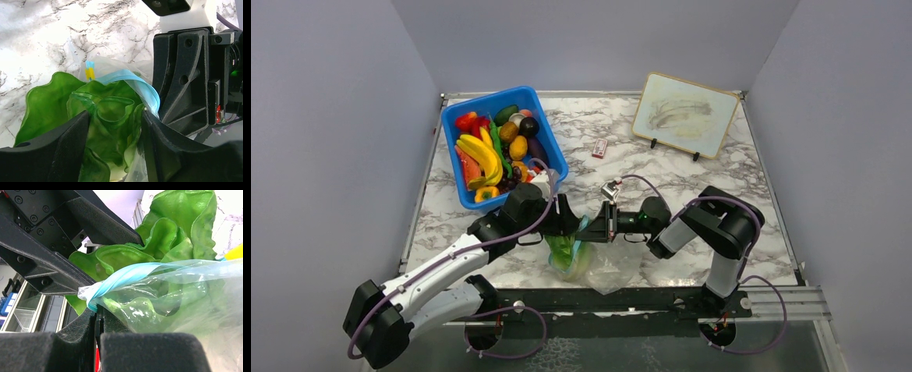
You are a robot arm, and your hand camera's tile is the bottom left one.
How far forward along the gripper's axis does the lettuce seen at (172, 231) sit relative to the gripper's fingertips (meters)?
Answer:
Roughly 0.027 meters.
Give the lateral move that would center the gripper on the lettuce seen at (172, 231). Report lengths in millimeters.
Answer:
From here, 57 millimeters right.
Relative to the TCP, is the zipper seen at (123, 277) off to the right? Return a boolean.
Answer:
true
